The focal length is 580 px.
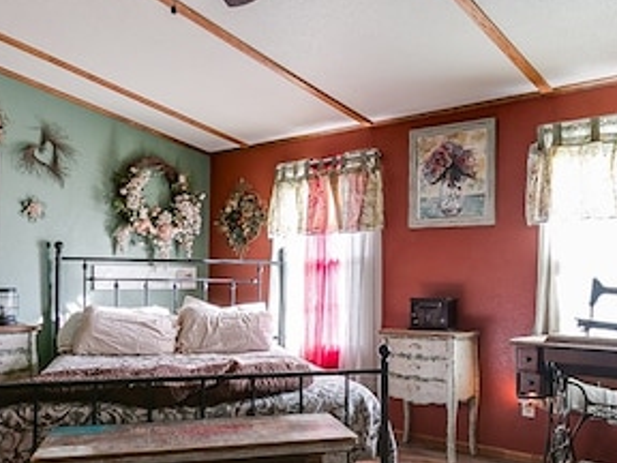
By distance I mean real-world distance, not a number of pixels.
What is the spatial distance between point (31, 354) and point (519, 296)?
350cm

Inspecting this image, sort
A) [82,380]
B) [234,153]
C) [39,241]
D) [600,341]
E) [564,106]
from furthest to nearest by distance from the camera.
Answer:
[234,153], [39,241], [564,106], [600,341], [82,380]

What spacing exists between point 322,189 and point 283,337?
1.33m

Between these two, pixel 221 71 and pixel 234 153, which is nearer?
pixel 221 71

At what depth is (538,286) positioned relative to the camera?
12.3 ft

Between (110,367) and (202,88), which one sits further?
(202,88)

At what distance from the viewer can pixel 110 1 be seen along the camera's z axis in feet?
11.3

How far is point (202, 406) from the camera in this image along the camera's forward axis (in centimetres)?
283

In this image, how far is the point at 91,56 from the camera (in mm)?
4159

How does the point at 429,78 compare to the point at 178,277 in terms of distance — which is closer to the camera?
the point at 429,78

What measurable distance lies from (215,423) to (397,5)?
2.30 meters

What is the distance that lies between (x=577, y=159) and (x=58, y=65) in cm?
364

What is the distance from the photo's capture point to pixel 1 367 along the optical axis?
4.06 m

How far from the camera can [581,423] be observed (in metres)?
3.22

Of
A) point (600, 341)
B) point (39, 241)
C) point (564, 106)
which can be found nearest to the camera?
point (600, 341)

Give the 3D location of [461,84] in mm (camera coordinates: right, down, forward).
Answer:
(1048, -978, 3918)

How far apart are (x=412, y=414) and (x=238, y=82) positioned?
2.80 m

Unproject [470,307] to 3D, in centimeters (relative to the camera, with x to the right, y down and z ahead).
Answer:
(119, 57, 411)

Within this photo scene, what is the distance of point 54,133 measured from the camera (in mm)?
4844

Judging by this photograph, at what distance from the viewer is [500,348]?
393 cm

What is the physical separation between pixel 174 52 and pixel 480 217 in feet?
7.84

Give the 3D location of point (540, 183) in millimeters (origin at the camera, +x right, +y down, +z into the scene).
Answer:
(1554, -308, 3769)

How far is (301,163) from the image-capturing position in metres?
5.13
